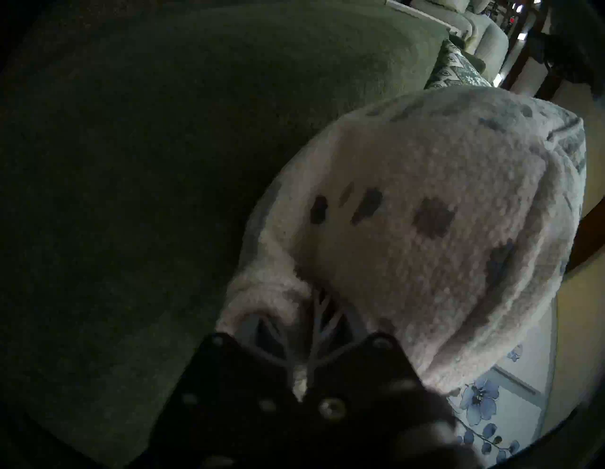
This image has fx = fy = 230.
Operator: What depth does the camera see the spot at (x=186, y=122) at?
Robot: About 12 centimetres
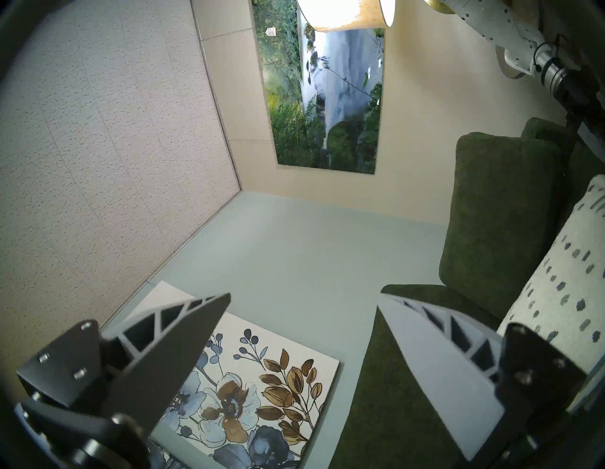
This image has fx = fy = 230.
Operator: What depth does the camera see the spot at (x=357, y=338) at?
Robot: About 112 centimetres
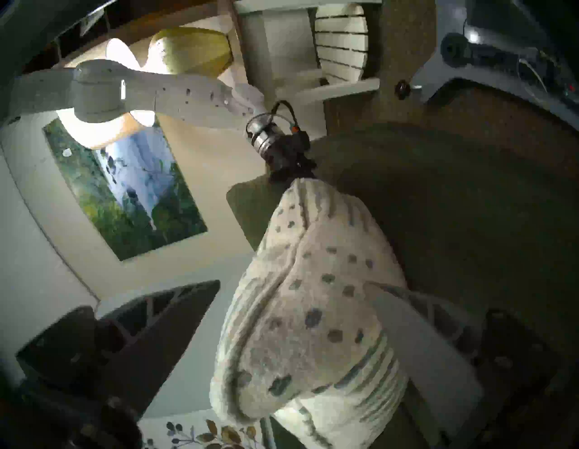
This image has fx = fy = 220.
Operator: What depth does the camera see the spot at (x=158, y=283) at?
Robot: About 190 centimetres
